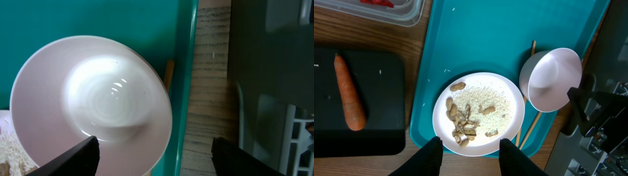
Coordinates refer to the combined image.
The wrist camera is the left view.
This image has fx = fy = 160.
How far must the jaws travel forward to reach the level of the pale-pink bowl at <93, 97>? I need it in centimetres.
Looks like 6.2 cm.
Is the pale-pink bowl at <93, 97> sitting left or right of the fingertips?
Left!
